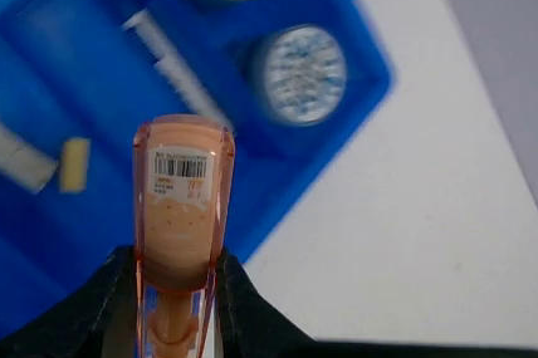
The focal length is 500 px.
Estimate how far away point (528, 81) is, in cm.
48.1
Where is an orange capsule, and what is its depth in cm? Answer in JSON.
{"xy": [179, 230], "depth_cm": 13.0}
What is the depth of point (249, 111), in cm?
34.0
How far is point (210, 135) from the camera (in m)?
0.126
